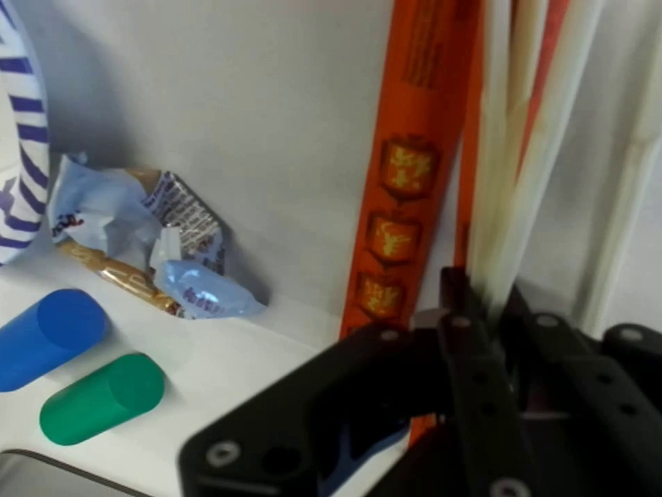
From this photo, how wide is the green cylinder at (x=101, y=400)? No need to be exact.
0.03 m.

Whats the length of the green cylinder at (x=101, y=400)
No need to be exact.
0.06 m.

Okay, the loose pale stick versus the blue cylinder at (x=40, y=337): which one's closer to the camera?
The loose pale stick.

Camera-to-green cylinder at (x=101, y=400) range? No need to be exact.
0.23 m.

